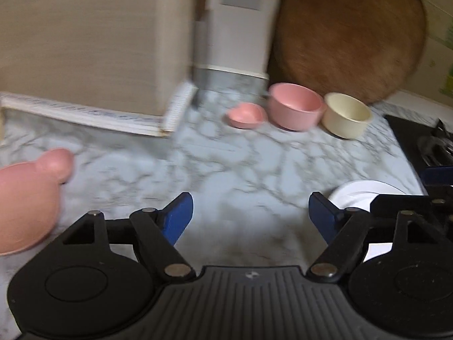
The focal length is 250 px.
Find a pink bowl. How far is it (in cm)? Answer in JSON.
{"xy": [301, 114], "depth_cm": 46.0}
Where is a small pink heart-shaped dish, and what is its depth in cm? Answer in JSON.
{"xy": [247, 115], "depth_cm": 50.6}
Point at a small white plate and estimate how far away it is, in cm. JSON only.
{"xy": [358, 194], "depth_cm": 35.3}
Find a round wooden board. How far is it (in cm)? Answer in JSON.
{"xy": [351, 26], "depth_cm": 46.0}
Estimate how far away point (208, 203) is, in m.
0.332
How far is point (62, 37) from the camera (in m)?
0.262
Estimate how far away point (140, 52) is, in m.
0.281
